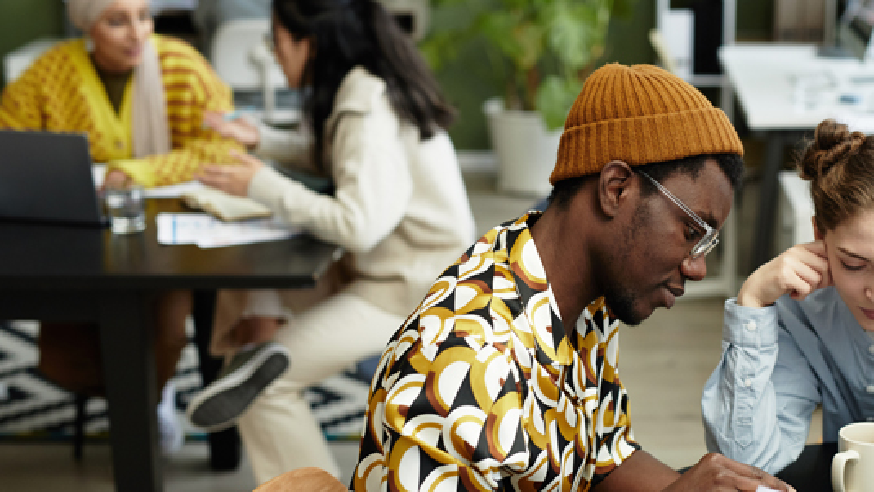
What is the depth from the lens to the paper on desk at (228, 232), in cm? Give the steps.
Edges: (157, 230), (300, 230)
Actual span parallel to the image plane ≈ 29.6 cm
Span in pixels = 300 - 157 = 143 px
Focal length ≈ 1140 px
Depth = focal length × actual span / span in pixels = 1140 × 29.6 / 143 = 236.0 cm
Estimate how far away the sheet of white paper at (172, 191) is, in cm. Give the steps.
Edges: (143, 196), (202, 186)
Actual span parallel to the image plane ≈ 14.0 cm
Span in pixels = √((202 - 143)² + (196 - 186)²) = 60 px
Depth = focal length × actual span / span in pixels = 1140 × 14.0 / 60 = 266.0 cm
